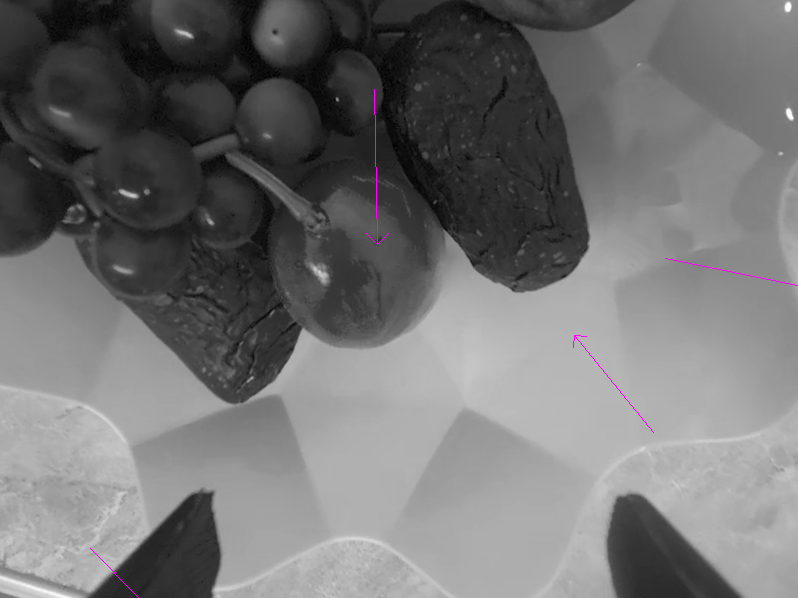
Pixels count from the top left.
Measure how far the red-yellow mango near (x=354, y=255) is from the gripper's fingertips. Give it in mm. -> Roughly 58 mm.
